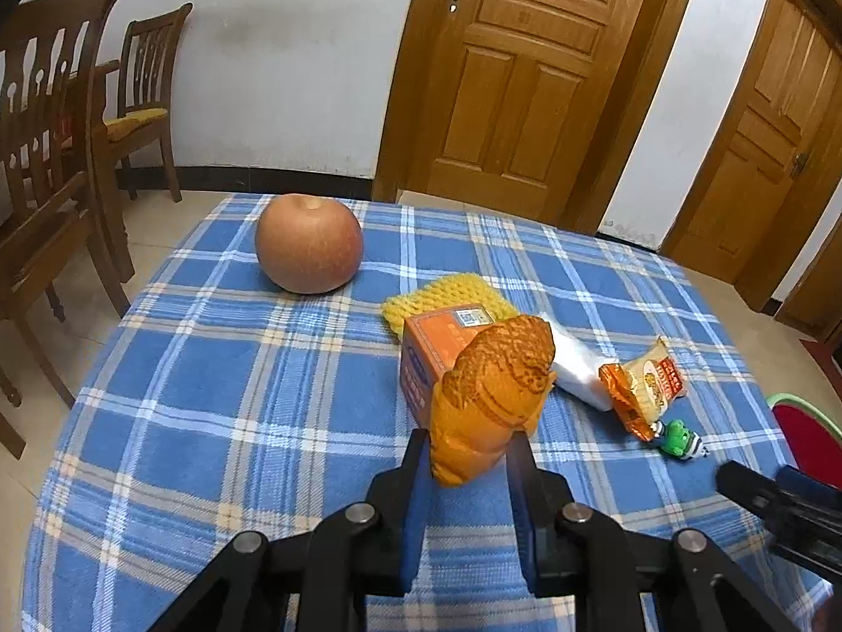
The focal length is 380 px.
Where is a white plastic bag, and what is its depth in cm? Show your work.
Position in the image: (578, 368)
Edges: (559, 387), (587, 346)
Size in pixels = √((587 − 559)² + (387 − 346)²) = 50 px
Physical size ≈ 3.0 cm
Distance from the camera = focal length × physical size / size in pixels = 380 × 3.0 / 50 = 22.8 cm
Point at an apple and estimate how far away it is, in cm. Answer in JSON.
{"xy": [309, 244], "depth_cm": 21.1}
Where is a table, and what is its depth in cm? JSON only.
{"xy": [232, 430], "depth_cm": 16.2}
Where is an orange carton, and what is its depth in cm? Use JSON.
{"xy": [439, 356], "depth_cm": 16.6}
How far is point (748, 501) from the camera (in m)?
0.137
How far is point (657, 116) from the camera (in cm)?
119.0
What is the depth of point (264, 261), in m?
0.214
